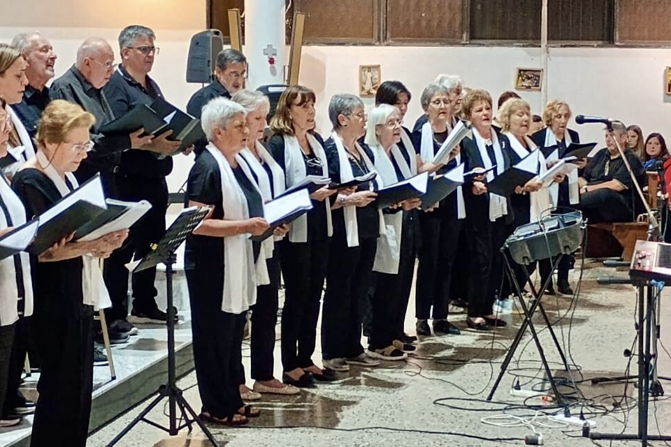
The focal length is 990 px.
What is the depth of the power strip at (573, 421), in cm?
450.4
